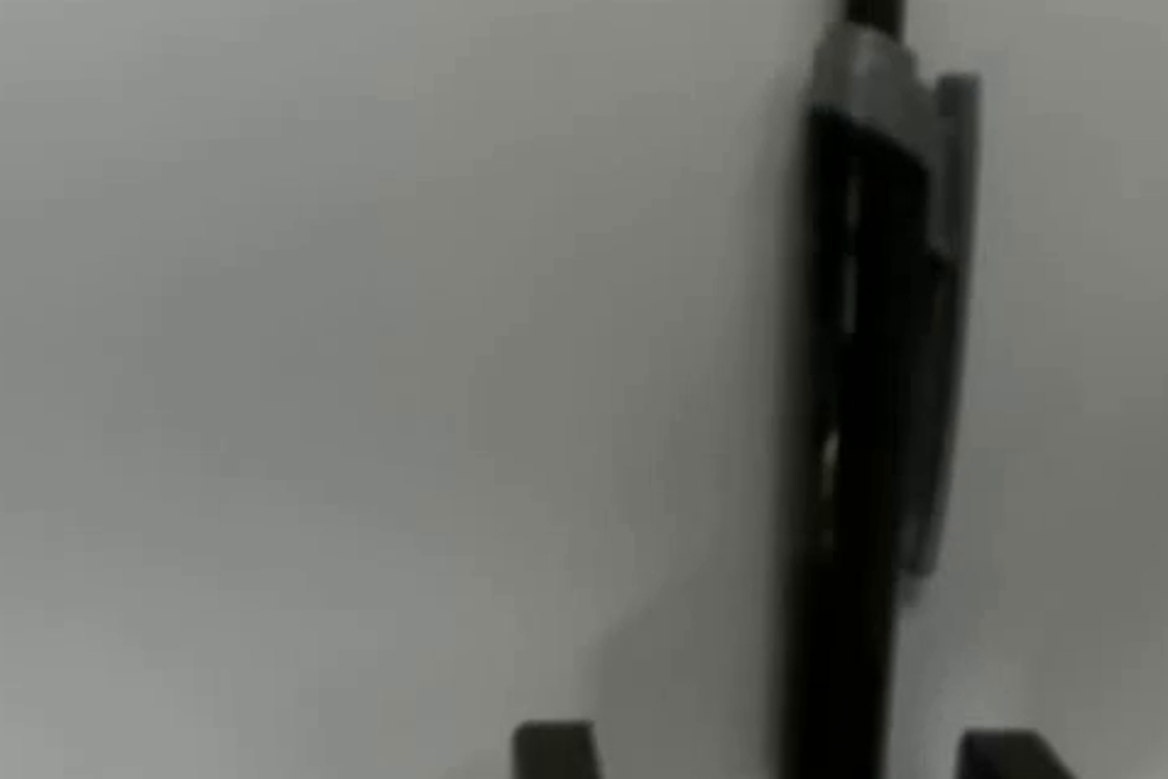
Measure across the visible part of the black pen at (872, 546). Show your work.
Actual size: about 1.4 cm
Endpoints: (788, 542), (935, 550)
Size in the image = sqrt((935 - 788)^2 + (550 - 542)^2) = 147 px
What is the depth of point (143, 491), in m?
0.166
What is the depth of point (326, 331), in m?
0.162
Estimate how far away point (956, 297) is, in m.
0.161
